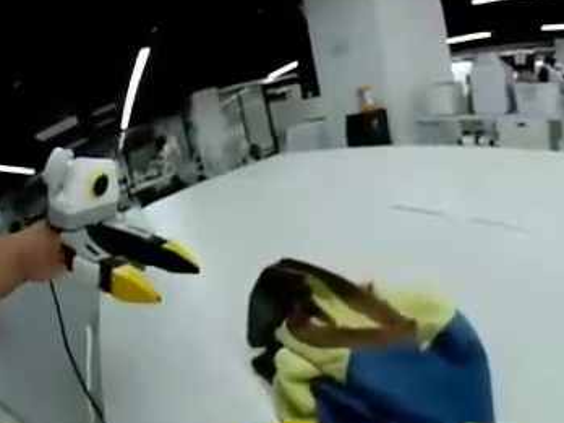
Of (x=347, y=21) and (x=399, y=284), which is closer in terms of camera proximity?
(x=399, y=284)

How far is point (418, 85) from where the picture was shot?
294.3 cm

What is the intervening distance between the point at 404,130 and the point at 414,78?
0.550 m

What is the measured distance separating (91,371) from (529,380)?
1.695 ft

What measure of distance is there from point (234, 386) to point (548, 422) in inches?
10.05

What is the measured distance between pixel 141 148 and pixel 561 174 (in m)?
5.870

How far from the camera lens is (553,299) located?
0.794 ft

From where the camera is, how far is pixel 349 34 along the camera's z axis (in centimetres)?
309.2

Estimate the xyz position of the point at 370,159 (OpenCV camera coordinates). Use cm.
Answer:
(29.4, -18.1, 114.1)

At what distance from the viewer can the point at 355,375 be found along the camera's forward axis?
0.197 metres

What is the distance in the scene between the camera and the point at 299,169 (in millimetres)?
1332

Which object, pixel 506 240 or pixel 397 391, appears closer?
pixel 397 391

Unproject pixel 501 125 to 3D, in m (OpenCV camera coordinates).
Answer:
(1.491, -0.675, 2.025)

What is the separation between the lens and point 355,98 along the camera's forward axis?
326.3 centimetres

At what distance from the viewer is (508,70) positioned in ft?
6.645

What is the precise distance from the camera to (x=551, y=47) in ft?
12.577

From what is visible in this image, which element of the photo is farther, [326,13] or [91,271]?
[326,13]
